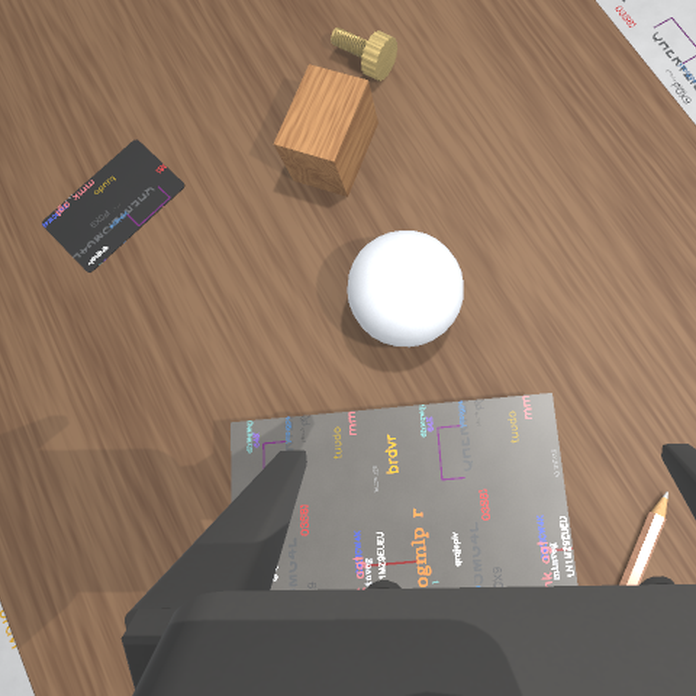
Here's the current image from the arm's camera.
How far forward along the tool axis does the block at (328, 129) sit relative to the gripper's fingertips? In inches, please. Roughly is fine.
11 inches.
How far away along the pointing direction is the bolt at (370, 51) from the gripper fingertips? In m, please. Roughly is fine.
0.33 metres.
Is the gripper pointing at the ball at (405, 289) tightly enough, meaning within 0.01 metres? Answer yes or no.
No.
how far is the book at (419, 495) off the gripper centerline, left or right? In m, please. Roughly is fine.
Left by 0.02 metres.
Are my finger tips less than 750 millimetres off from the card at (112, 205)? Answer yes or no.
Yes.
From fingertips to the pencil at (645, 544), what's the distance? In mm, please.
247 millimetres.
